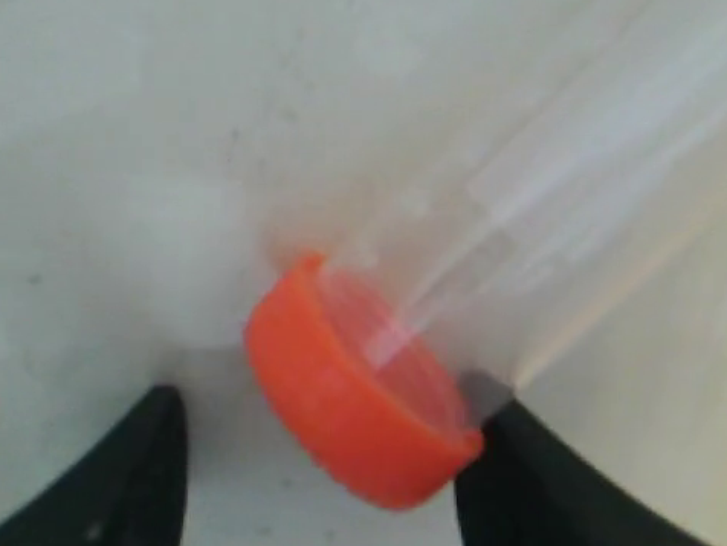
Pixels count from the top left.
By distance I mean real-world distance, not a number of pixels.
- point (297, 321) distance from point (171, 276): 1 in
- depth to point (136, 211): 4 in
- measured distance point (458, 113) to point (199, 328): 2 in
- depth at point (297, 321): 4 in
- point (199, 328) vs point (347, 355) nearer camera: point (347, 355)
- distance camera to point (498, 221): 4 in
